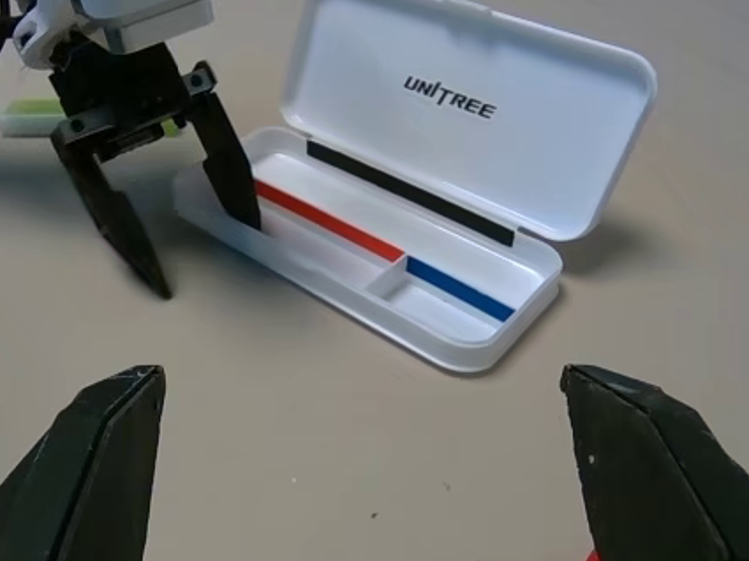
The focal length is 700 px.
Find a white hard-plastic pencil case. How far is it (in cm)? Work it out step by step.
Position in the image: (457, 126)
Opposite edges: (329, 301), (495, 13)
Span in the image = √((495 - 329)² + (301 - 13)²) = 332 px
True span ≈ 16.1 cm
Depth = focal length · true span / span in the image = 700 · 16.1 / 332 = 33.9 cm
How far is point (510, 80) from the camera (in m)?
0.329
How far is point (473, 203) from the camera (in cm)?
34.5
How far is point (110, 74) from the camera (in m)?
0.309
